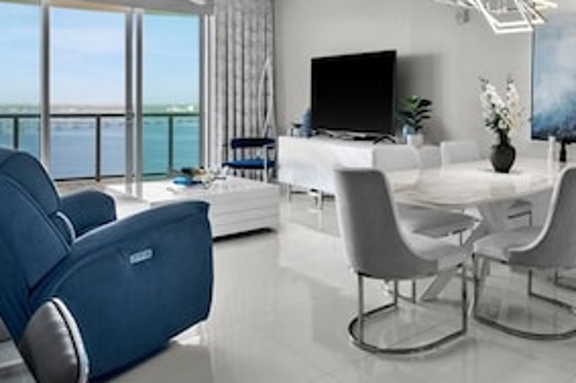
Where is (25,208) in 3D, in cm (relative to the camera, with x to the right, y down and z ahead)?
(-95, 4, 238)

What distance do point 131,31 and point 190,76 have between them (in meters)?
1.02

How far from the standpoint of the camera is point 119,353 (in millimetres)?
2661

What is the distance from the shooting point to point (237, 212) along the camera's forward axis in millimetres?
4886

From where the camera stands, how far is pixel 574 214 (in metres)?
2.51

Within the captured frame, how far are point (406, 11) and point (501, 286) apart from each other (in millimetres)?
3290

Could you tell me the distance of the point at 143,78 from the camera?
700cm

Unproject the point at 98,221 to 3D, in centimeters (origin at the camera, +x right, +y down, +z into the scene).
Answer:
(-105, 14, 362)

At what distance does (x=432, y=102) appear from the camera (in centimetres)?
536

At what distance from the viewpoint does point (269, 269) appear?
162 inches

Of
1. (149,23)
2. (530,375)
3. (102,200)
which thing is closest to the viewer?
(530,375)

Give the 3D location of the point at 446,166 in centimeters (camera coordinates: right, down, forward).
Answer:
(118, -19, 396)

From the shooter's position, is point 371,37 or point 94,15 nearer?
point 371,37

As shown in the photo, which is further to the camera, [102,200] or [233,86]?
[233,86]

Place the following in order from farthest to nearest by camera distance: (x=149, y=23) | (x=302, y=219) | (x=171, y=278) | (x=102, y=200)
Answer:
(x=149, y=23) > (x=302, y=219) > (x=102, y=200) > (x=171, y=278)

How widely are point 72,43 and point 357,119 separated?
4631 millimetres

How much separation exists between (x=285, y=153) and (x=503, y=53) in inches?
123

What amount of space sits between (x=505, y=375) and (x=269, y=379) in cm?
102

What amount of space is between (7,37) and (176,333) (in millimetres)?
7384

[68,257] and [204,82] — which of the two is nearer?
[68,257]

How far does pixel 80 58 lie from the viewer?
28.7ft

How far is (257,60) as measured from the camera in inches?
302

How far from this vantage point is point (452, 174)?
347 cm
